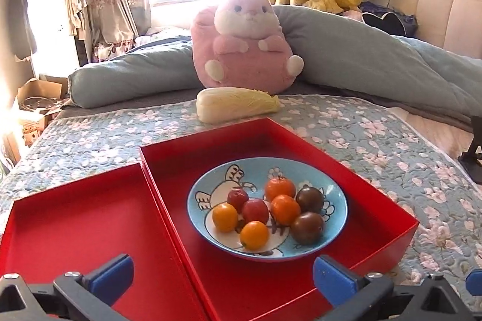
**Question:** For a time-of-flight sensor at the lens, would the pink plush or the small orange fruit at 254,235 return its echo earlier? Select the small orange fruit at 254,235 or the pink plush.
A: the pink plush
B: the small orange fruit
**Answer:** B

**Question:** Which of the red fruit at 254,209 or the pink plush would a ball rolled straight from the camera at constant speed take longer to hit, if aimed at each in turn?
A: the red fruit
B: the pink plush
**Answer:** B

